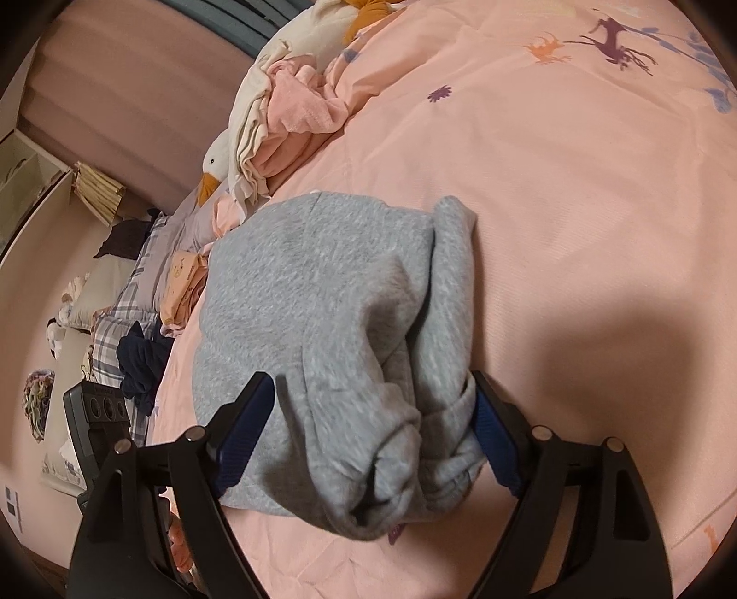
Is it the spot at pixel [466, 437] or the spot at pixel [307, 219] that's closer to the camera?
the spot at pixel [466, 437]
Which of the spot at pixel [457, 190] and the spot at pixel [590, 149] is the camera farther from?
the spot at pixel [457, 190]
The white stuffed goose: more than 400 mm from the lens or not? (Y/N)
Y
